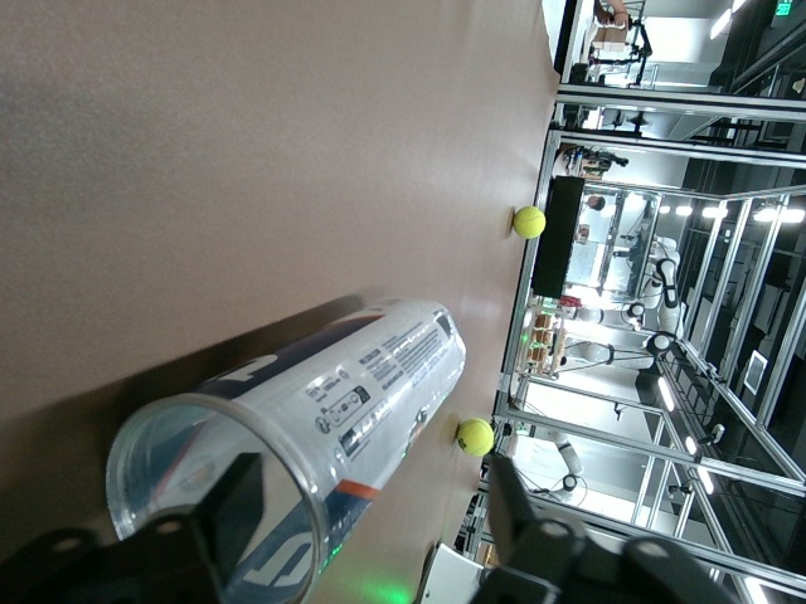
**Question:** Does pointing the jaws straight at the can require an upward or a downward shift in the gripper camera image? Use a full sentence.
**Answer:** In the gripper's camera frame, the direction toward the can is up.

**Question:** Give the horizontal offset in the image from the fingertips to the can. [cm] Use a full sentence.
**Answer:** The left/right gap between the gripper fingers and the can measures 1.5 centimetres to the left.

